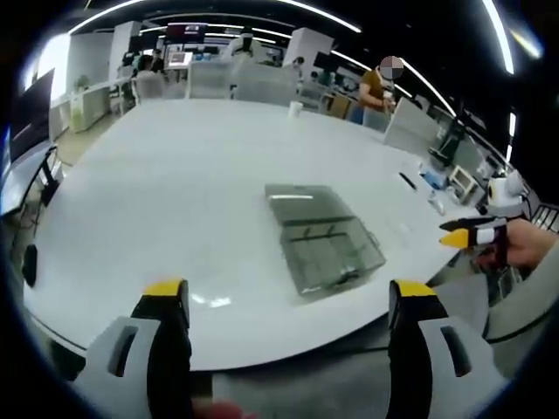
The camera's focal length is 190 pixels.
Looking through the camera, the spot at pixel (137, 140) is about 45 cm away.
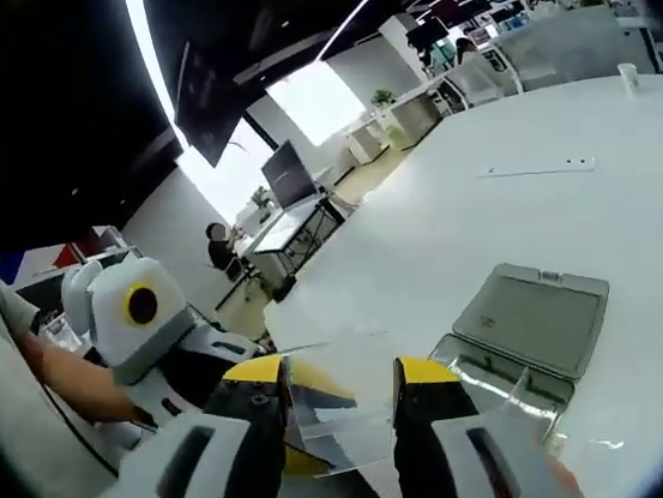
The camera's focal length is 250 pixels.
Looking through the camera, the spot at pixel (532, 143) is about 42 cm away.
